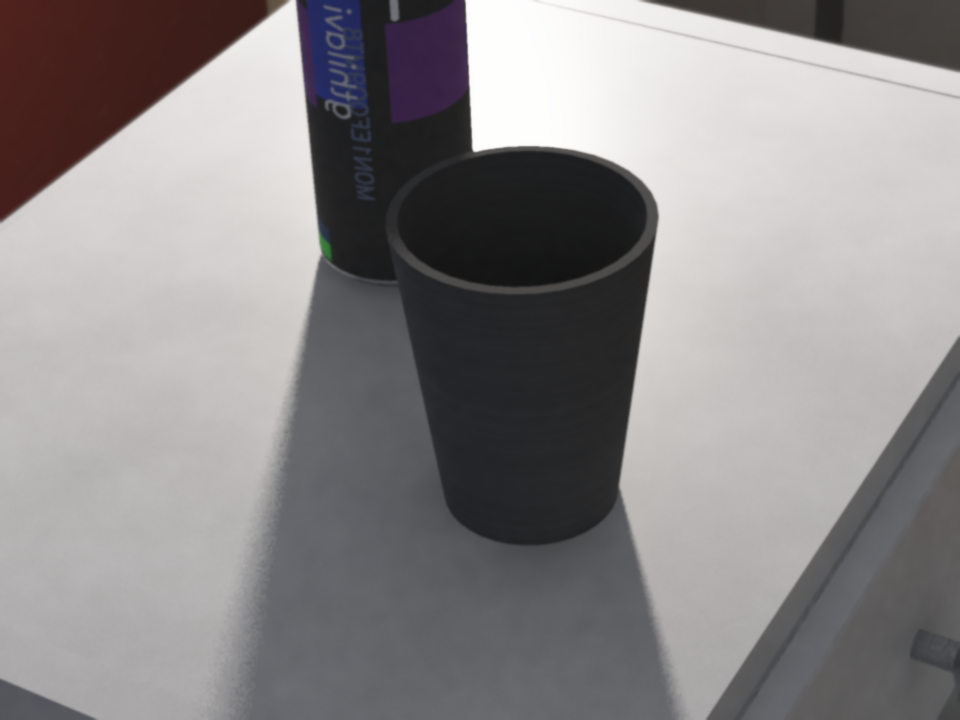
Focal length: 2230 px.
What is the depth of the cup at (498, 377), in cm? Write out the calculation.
Actual span ≈ 11.0 cm
Endpoints: (475, 533), (533, 145)
Span in pixels = sqrt((533 - 475)^2 + (533 - 145)^2) = 392 px
Distance = focal length * actual span / span in pixels = 2230 * 11.0 / 392 = 62.6 cm
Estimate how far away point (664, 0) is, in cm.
181.4
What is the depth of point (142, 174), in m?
0.795
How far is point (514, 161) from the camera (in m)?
0.619
